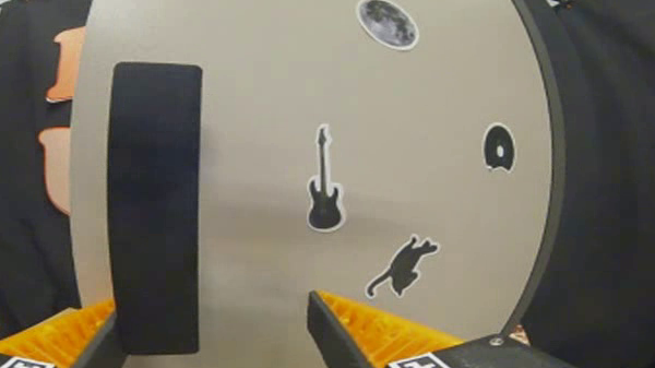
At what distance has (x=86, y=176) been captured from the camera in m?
0.13

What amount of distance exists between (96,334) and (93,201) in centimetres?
7.2

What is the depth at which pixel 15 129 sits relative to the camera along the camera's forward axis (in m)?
0.60

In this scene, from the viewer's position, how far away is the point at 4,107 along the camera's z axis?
58.0 cm

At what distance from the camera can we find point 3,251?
56.7 centimetres

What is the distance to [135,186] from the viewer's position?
0.10 metres

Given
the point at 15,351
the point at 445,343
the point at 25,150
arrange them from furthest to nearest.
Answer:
the point at 25,150
the point at 445,343
the point at 15,351

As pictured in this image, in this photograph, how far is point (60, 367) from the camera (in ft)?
0.21

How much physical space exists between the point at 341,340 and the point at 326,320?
0.71 inches

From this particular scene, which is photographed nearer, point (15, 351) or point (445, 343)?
point (15, 351)

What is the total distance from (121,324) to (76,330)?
1.7 cm

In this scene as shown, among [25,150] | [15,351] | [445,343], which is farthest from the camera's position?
[25,150]

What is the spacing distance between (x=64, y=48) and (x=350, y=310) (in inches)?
41.85

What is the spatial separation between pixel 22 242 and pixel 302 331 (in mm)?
848

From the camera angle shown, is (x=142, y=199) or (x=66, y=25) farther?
(x=66, y=25)

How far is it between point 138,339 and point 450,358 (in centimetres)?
10.8

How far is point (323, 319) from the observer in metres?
0.14

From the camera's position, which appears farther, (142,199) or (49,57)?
(49,57)

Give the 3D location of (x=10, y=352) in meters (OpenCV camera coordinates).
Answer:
(-0.087, 0.062, 0.059)

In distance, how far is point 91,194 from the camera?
0.13 meters

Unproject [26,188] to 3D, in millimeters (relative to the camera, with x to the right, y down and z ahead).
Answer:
(-738, 25, 626)

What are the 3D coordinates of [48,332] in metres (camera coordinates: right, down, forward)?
(-0.087, 0.060, 0.078)

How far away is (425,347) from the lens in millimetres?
103
